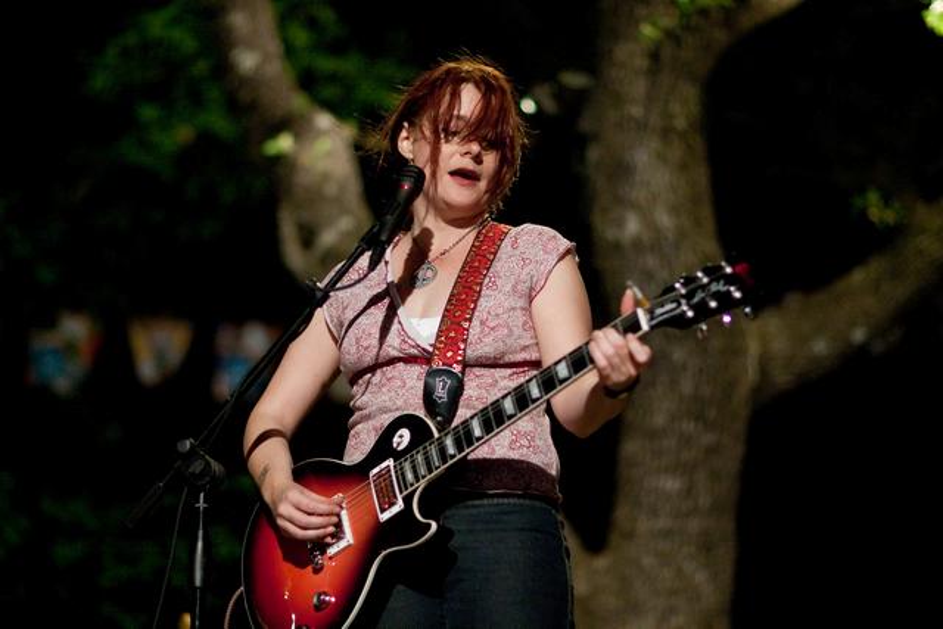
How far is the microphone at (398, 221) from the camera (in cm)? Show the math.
Opposite edges: (417, 166), (370, 268)
Physical size across the line of sight ≈ 25.6 cm
Apparent size = sqrt((417 - 370)^2 + (268 - 166)^2) = 112 px
Focal length ≈ 2770 px
Distance from the camera = focal length * physical size / apparent size = 2770 * 25.6 / 112 = 633.1 cm
